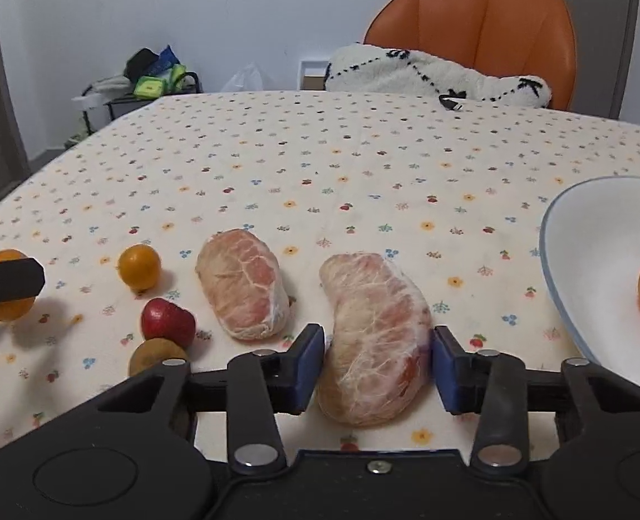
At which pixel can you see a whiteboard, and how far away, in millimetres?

I'd need a view that shows the whiteboard, and this one doesn't.

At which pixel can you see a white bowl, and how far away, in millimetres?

column 612, row 214, 188 mm

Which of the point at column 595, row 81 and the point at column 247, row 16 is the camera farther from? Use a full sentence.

Between the point at column 595, row 81 and the point at column 247, row 16, the object deeper in the scene is the point at column 247, row 16.

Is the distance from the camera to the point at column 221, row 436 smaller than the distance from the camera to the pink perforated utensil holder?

The camera can't see the pink perforated utensil holder from here.

